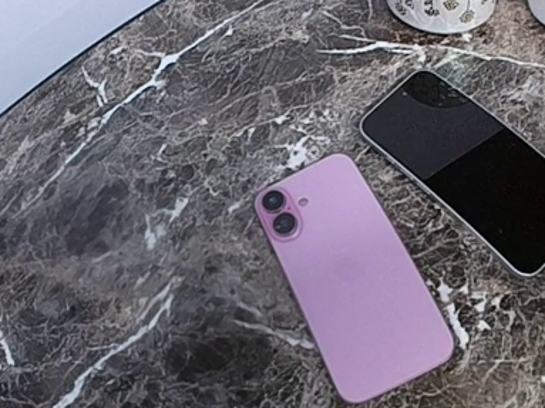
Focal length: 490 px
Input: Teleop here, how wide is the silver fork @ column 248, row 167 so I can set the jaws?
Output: I can't spot any silver fork.
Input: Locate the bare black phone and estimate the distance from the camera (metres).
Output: column 474, row 168, 0.259 m
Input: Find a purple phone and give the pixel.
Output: column 353, row 277
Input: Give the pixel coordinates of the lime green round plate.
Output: I'd need a view that shows the lime green round plate, and this one doesn't.
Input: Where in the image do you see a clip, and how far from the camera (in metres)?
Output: This photo doesn't show any clip.
